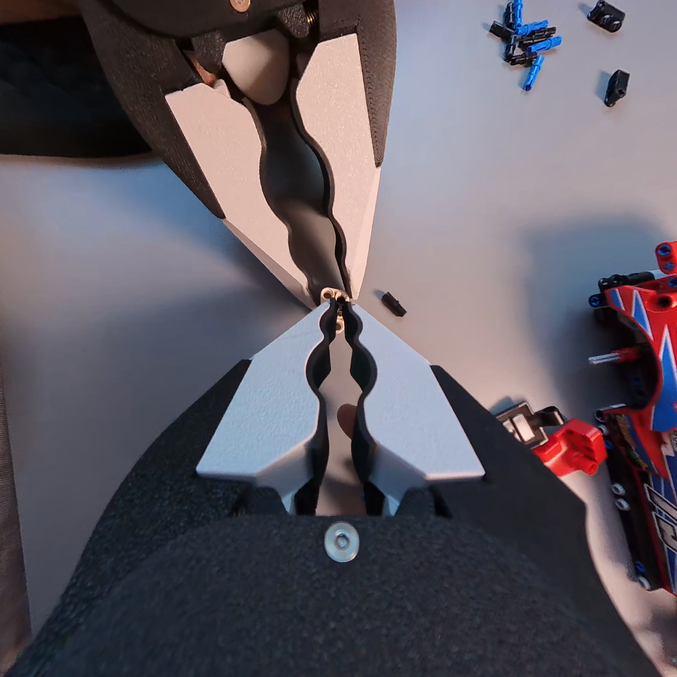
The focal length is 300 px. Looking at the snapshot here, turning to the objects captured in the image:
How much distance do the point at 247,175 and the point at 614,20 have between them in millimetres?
286

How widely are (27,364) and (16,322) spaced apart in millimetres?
23

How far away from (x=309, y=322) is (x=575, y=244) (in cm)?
18.2

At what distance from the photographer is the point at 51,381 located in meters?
0.15

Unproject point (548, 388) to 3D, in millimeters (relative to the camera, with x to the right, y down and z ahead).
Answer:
(122, 28, 171)

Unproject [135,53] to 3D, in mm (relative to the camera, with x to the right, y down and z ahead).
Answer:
(-62, -87, 90)

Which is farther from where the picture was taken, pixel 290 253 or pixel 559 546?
pixel 290 253

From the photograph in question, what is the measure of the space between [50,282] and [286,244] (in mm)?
132

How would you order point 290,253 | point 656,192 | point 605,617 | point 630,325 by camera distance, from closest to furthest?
point 605,617
point 290,253
point 630,325
point 656,192

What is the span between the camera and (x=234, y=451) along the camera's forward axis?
6.9cm

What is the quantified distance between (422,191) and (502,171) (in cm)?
5.5

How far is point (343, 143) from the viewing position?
11.2 cm

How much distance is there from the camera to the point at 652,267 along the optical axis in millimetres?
184

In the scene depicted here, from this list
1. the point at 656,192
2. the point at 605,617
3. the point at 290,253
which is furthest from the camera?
the point at 656,192

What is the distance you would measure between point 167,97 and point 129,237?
0.09 meters

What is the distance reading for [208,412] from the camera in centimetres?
7.9

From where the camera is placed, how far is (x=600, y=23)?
0.20m

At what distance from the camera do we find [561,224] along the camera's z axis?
18.3 cm

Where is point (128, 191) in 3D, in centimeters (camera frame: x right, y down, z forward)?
(-11.7, -8.3, 16.7)

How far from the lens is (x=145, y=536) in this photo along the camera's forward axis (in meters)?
0.06

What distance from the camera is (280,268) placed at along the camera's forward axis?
0.451 ft

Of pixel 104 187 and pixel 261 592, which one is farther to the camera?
pixel 104 187

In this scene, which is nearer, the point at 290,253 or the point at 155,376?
the point at 290,253
